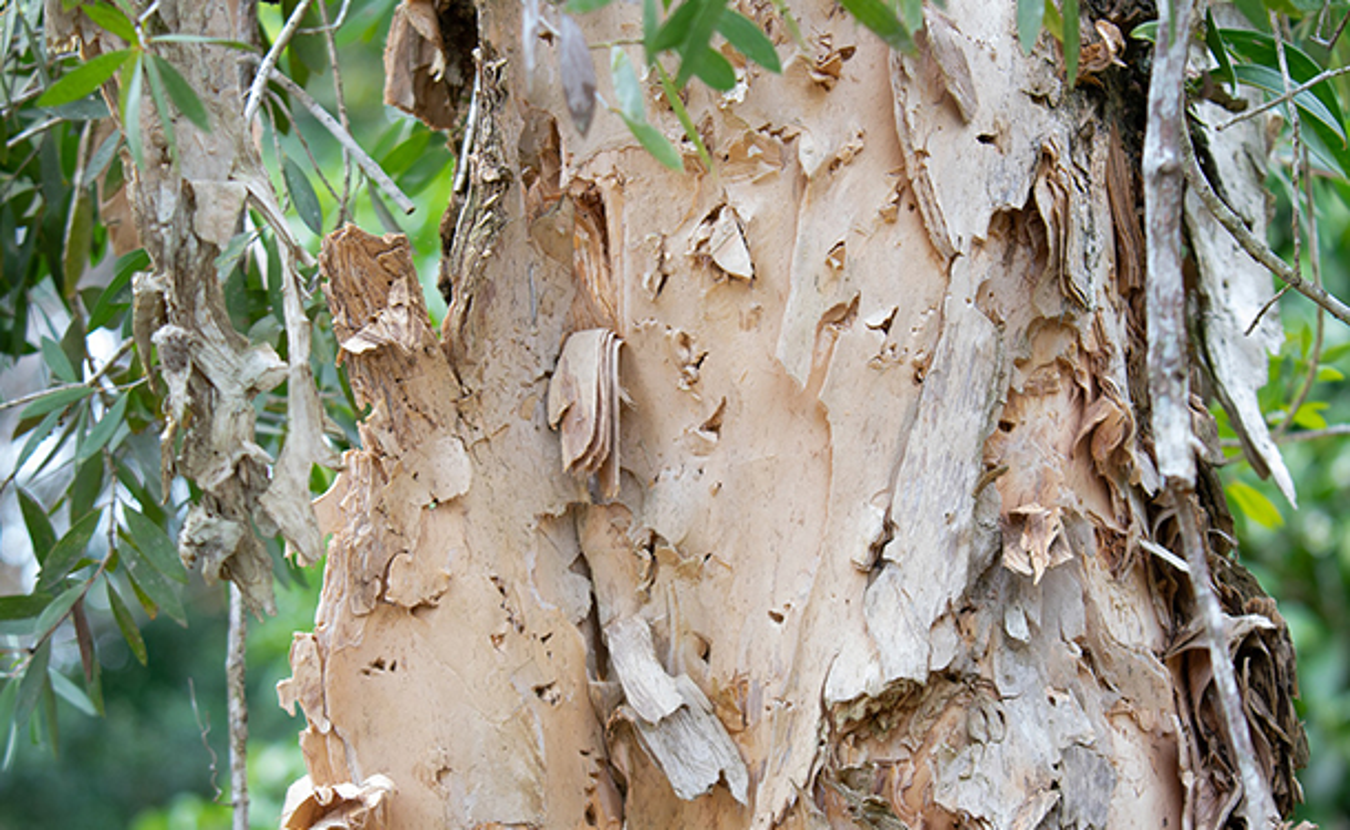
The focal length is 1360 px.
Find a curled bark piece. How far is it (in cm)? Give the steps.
Pixel: (673, 718)
Opposite edges: (611, 623), (742, 802)
Apparent size = √((742 - 611)² + (802 - 623)²) = 222 px
Physical size ≈ 13.0 cm
Distance = focal length · physical size / apparent size = 1360 · 13.0 / 222 = 79.6 cm
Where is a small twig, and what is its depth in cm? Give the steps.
Pixel: (1320, 313)
Opposite edges: (1284, 432), (1306, 149)
Apparent size = √((1306 - 1284)² + (432 - 149)²) = 284 px
Physical size ≈ 20.4 cm
Distance = focal length · physical size / apparent size = 1360 · 20.4 / 284 = 97.7 cm
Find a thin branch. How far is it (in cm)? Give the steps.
Pixel: (346, 142)
Opposite edges: (277, 74), (412, 211)
Apparent size = √((412 - 277)² + (211 - 74)²) = 192 px
Physical size ≈ 12.9 cm
Distance = focal length · physical size / apparent size = 1360 · 12.9 / 192 = 91.4 cm
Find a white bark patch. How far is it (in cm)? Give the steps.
Pixel: (1240, 291)
Opposite edges: (1218, 109), (1293, 503)
Apparent size = √((1293 - 1218)² + (503 - 109)²) = 401 px
Physical size ≈ 28.7 cm
Distance = focal length · physical size / apparent size = 1360 · 28.7 / 401 = 97.3 cm
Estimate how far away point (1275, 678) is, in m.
0.852
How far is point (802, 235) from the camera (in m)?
0.824
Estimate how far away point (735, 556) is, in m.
0.824
